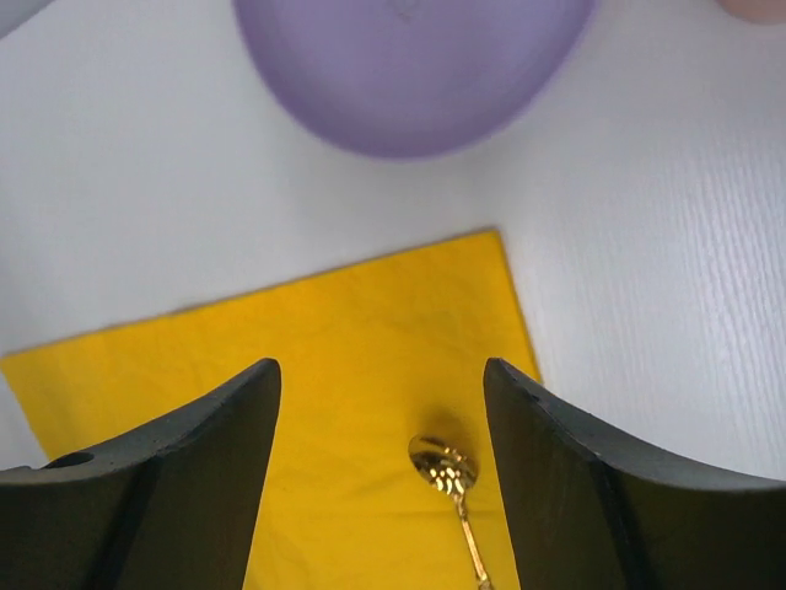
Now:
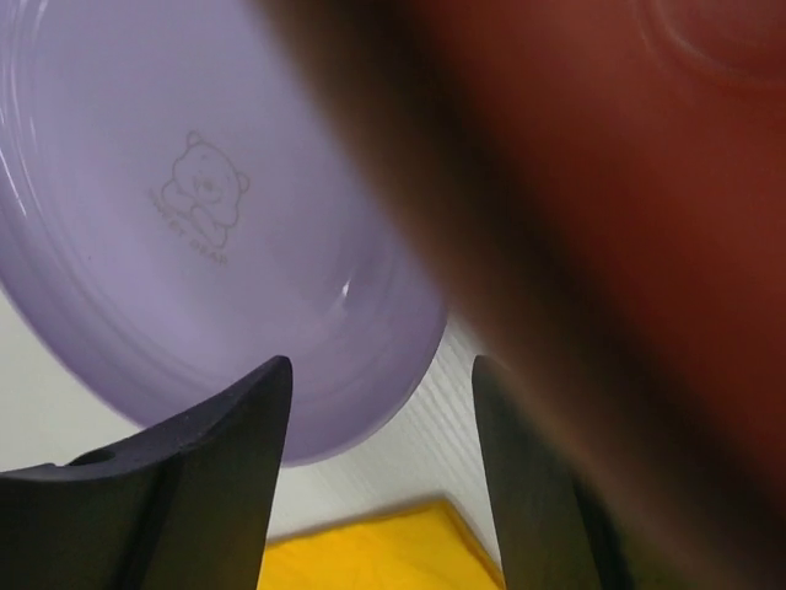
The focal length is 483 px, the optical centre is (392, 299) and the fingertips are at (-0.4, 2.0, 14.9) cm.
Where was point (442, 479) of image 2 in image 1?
[496, 211]
